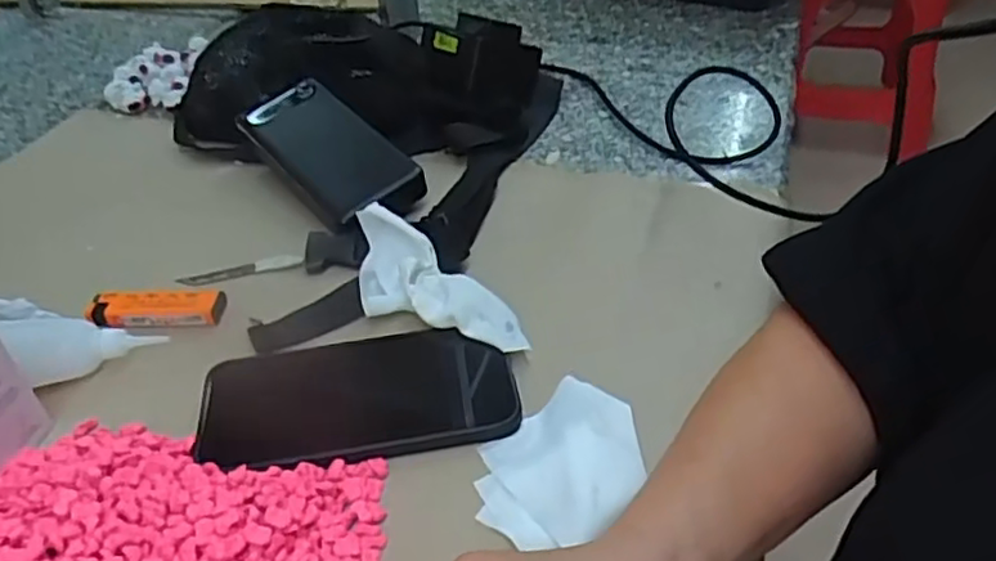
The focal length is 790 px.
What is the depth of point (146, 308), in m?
0.479
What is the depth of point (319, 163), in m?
0.576
